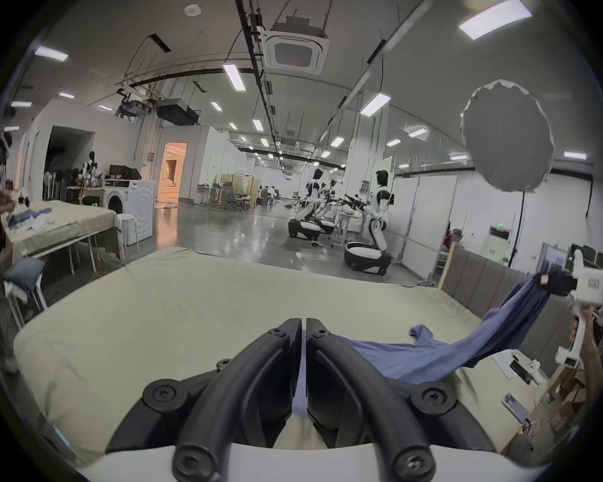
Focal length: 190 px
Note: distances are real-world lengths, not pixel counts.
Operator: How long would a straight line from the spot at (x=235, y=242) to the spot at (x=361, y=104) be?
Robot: roughly 6.37 m
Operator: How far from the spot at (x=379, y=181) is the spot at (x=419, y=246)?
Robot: roughly 1.41 m
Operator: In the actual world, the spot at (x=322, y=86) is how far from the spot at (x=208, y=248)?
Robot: roughly 6.72 m
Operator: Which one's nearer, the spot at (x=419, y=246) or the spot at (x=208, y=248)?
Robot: the spot at (x=208, y=248)
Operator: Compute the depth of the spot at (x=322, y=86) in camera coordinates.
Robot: roughly 5.25 m
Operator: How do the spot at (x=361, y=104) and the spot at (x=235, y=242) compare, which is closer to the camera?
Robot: the spot at (x=235, y=242)
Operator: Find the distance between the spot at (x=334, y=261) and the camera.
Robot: roughly 3.00 m
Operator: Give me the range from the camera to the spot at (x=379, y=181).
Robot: roughly 2.57 m
